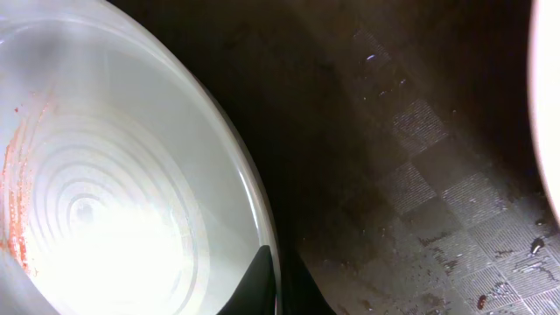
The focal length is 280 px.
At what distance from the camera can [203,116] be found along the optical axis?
9.5cm

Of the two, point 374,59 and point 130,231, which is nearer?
point 374,59

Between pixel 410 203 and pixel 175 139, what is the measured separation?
0.261ft

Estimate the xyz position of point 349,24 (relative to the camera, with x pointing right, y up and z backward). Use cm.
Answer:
(2.0, 3.6, -7.7)

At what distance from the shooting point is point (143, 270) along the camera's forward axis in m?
0.121

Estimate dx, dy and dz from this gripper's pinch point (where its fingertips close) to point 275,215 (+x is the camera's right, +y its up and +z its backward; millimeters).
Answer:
(-1, 15, -2)

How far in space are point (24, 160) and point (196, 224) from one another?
0.301ft

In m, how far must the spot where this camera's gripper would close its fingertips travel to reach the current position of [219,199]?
0.029

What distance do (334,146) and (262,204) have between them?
0.031 m

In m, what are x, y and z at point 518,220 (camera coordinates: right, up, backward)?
(0.063, -0.017, -0.073)

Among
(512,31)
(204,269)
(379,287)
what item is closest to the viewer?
(512,31)

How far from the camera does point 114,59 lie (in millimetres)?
99

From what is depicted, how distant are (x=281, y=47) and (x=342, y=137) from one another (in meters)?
0.032

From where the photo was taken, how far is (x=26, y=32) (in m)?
0.104

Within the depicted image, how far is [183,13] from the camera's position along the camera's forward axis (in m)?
0.093

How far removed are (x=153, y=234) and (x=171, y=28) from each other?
79mm

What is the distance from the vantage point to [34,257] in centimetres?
14.2

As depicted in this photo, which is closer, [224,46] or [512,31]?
[512,31]

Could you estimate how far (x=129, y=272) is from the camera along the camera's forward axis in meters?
0.124

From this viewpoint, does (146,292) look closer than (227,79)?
No

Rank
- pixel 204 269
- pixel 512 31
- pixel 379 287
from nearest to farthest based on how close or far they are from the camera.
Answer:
pixel 512 31, pixel 379 287, pixel 204 269

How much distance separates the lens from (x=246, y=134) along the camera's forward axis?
94mm

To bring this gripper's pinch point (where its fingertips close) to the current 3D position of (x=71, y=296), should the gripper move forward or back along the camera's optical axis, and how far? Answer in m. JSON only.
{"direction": "forward", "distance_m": 0.045}

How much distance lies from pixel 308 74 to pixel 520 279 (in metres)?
0.081

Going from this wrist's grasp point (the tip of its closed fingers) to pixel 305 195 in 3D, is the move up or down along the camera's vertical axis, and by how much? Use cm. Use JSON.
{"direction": "up", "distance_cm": 2.2}

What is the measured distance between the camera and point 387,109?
0.257 ft

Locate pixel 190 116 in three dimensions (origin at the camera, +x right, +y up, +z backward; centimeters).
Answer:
(-3.0, 1.3, -9.6)
